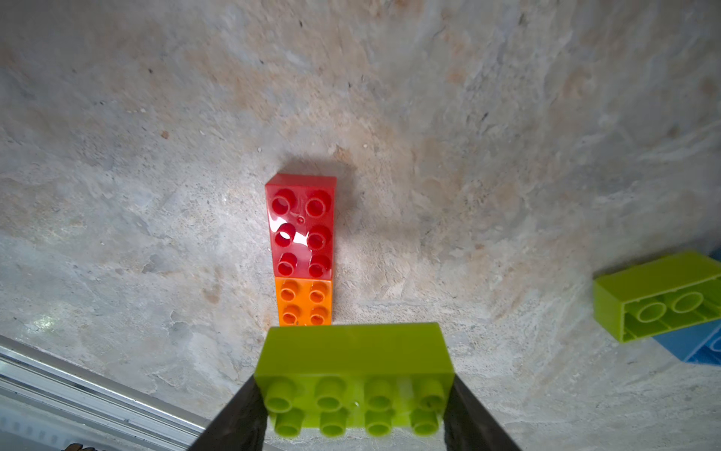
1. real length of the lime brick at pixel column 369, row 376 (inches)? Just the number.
2.4
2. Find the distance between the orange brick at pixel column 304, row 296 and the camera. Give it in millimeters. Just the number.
143
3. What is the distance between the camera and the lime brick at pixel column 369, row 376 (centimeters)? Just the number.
7.8
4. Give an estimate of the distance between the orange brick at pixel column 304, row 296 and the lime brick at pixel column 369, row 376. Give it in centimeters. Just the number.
7.3
